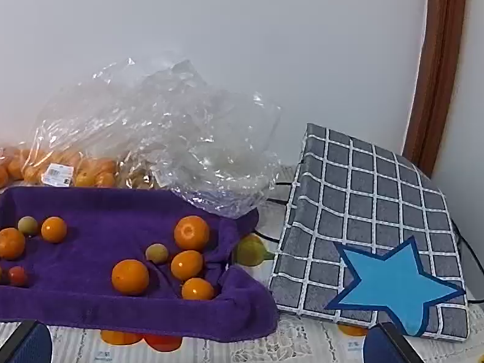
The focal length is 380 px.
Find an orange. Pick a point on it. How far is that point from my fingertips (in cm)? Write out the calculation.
Where the fingertips would meet: pixel (211, 319), depth ~ 12.9 cm
Orange: pixel (130, 276), depth ~ 38.8 cm
Ahead = object depth - fingertip depth = 38.8 - 12.9 = 25.9 cm
Right of the fingertips ~ -8.2 cm
Down from the fingertips ~ 2.7 cm
Distance = sqrt(ahead**2 + right**2 + down**2) = sqrt(25.9**2 + (-8.2)**2 + 2.7**2) = 27.3 cm
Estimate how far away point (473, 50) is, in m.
0.479
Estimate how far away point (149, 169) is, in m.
0.559
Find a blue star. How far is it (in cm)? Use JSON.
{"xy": [389, 281], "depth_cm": 39.5}
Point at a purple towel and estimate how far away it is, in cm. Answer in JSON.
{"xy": [110, 223], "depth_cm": 50.8}
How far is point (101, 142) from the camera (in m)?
0.600
